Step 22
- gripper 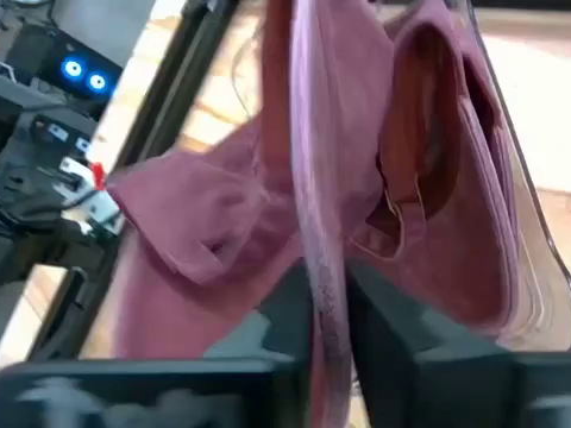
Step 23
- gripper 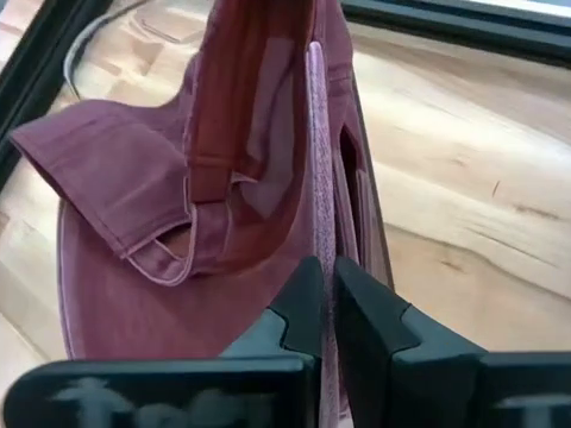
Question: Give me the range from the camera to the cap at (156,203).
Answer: 21.8 centimetres

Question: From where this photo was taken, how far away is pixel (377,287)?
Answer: 8.4 centimetres

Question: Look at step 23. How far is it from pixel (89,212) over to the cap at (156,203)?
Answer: 3.4 centimetres

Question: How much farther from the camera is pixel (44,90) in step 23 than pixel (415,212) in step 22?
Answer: 17.0 centimetres

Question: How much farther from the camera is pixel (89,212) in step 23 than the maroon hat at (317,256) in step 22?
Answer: 12.4 centimetres

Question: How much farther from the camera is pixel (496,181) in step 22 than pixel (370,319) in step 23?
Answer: 12.1 centimetres

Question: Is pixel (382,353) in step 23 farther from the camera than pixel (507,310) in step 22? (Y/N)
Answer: N

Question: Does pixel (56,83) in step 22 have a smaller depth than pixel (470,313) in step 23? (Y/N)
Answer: N

